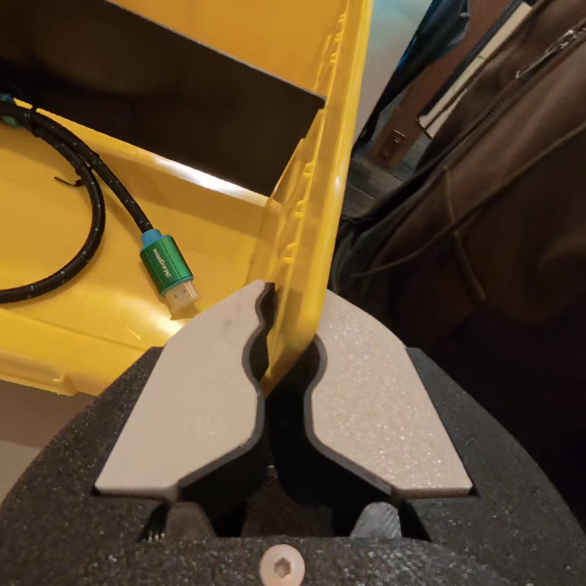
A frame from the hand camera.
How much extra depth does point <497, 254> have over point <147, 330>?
About 3 inches.
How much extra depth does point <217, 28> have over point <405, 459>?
About 8 inches.
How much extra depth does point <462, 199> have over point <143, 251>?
About 3 inches.
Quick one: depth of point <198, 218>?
9 inches, roughly.
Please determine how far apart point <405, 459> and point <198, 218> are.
Roughly 8 inches.
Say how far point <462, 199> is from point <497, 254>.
About 2 inches.
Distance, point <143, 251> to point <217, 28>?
Estimated: 7 inches.
